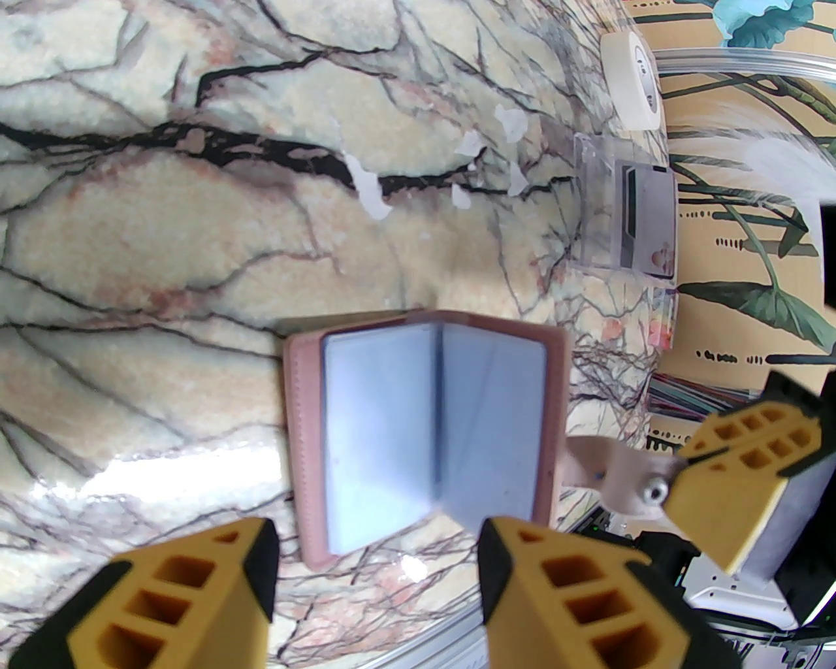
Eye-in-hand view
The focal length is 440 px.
Could you estimate the x, y, z coordinates of the tape roll relative to the camera? I'd like them in centimetres, and the axes are x right, y down, z forward.
(25.0, -23.9, 32.3)
